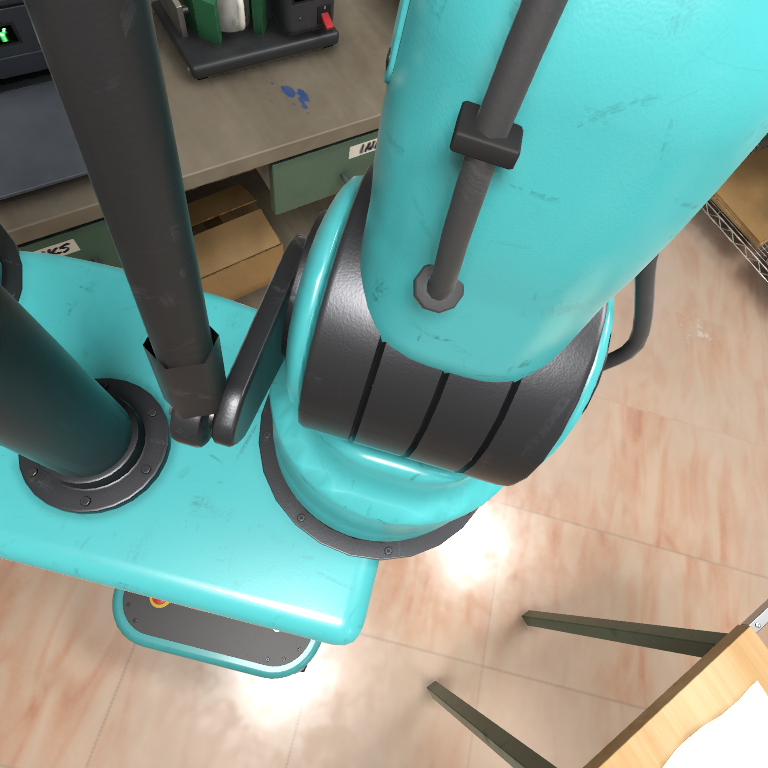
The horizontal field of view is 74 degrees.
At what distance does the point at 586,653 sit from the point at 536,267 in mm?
1635

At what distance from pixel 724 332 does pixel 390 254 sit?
2.230 metres

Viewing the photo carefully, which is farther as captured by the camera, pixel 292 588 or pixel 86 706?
pixel 86 706

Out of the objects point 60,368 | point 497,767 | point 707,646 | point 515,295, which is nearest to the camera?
point 515,295

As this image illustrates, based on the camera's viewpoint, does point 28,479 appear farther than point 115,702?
No

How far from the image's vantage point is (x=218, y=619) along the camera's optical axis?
111.7 centimetres

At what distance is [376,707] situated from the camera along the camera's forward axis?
51.61 inches

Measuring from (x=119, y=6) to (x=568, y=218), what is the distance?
0.081m

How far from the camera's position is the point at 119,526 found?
0.317 metres

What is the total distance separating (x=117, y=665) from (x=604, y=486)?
1.468 meters

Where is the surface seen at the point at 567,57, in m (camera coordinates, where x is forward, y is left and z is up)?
(0.080, -0.029, 0.051)

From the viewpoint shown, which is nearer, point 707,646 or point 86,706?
point 707,646

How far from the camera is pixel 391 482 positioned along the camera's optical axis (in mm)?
236

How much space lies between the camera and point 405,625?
54.81 inches

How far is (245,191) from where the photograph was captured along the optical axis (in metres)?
1.374

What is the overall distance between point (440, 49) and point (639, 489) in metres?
1.806

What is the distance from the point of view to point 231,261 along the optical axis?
4.290ft

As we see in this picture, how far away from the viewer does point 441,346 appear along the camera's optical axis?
0.488 feet

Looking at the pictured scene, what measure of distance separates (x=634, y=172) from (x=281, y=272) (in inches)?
4.81

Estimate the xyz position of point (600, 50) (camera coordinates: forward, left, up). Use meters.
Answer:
(0.078, -0.033, 0.051)

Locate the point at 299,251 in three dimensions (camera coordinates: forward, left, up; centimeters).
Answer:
(18.8, 3.1, 4.9)

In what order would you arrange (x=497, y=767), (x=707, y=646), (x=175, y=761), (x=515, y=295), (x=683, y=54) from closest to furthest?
(x=683, y=54), (x=515, y=295), (x=707, y=646), (x=175, y=761), (x=497, y=767)

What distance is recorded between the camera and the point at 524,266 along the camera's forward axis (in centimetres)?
11.5
